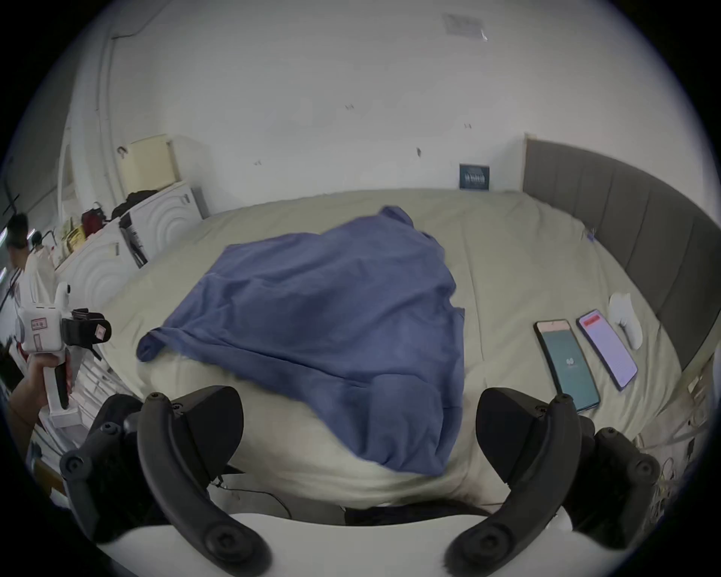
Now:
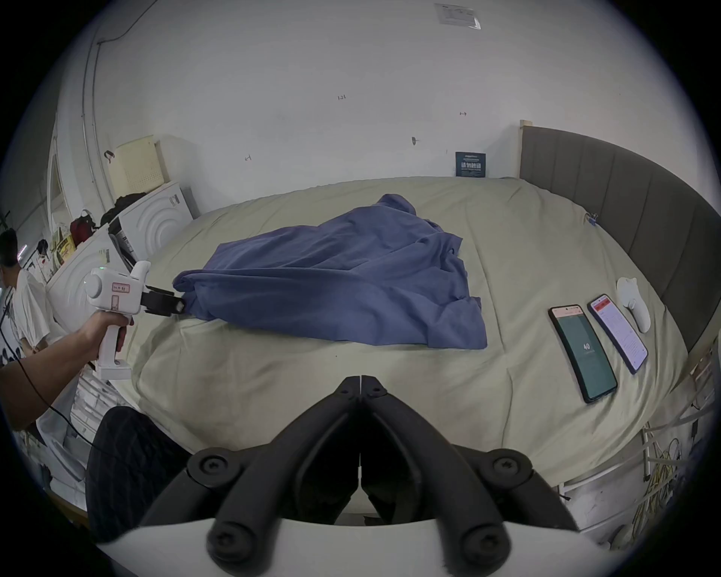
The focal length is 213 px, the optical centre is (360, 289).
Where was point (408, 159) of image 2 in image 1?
[413, 170]
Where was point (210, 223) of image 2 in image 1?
[218, 225]
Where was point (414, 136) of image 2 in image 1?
[419, 147]
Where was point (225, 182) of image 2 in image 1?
[235, 185]
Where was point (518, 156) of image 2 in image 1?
[521, 169]
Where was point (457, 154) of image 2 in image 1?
[461, 167]
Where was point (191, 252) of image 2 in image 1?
[199, 252]
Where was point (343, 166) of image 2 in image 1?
[350, 175]
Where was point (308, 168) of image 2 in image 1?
[315, 176]
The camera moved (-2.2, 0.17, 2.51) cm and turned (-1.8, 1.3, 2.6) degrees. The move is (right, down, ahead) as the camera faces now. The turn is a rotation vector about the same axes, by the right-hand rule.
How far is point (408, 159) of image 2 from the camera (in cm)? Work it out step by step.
In image 1: (413, 170)
Lens distortion: too large to triangulate
Depth by eye ≈ 98.1 cm
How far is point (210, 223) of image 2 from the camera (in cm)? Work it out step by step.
In image 1: (218, 225)
Lens distortion: too large to triangulate
Depth by eye ≈ 90.9 cm
